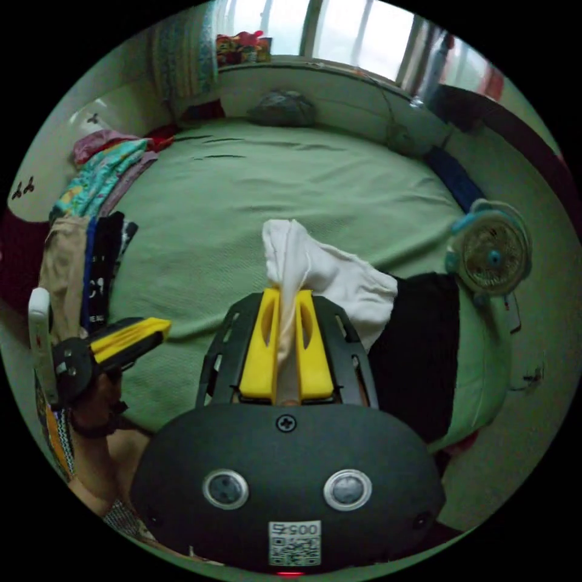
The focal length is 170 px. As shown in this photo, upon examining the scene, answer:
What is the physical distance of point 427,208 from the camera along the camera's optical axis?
1.705 ft

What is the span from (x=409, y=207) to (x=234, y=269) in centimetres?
64.8

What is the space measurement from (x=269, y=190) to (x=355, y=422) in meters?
0.538

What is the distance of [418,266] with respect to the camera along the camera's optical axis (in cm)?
38.0

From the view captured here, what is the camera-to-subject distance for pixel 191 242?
353mm

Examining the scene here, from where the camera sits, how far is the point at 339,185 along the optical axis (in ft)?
1.639

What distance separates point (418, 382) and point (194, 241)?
1.945ft

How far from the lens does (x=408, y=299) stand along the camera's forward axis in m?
0.326

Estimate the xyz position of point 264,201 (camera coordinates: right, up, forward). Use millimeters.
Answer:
(-77, 256, 420)

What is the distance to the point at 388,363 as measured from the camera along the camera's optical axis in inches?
11.07

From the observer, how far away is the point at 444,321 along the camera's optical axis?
314mm

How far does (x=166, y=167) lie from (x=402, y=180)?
3.583ft

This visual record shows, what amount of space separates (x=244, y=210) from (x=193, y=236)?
149 mm

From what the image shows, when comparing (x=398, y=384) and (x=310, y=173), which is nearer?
(x=398, y=384)

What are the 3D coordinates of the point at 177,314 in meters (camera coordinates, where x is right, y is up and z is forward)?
(-0.235, -0.040, 0.296)

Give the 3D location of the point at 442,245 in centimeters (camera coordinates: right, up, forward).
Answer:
(50.6, 16.7, 42.6)

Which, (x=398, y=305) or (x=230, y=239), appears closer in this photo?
(x=398, y=305)

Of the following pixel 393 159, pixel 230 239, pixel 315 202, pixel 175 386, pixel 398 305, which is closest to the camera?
pixel 175 386

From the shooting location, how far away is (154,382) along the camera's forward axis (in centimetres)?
24.7

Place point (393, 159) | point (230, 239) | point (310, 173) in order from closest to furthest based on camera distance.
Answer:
point (230, 239)
point (310, 173)
point (393, 159)

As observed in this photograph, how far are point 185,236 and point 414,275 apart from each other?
579 mm

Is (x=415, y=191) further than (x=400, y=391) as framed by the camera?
Yes

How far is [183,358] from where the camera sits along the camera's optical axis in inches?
10.70
